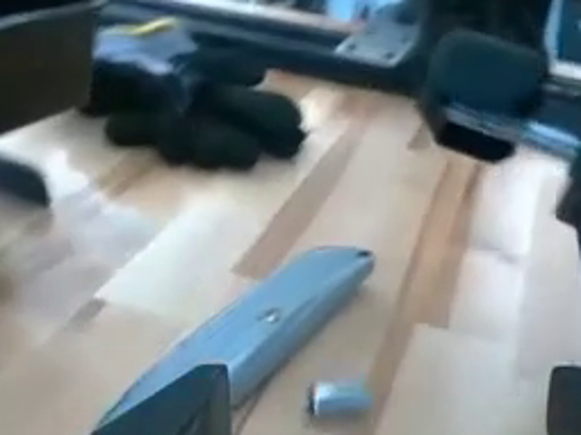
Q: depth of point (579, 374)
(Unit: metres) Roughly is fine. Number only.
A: 0.10
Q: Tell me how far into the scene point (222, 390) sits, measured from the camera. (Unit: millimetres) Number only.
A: 98
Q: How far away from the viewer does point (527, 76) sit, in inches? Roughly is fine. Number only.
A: 10
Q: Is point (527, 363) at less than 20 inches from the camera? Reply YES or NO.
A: YES
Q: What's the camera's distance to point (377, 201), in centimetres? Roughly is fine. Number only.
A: 41
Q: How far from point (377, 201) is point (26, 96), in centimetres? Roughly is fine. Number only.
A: 21
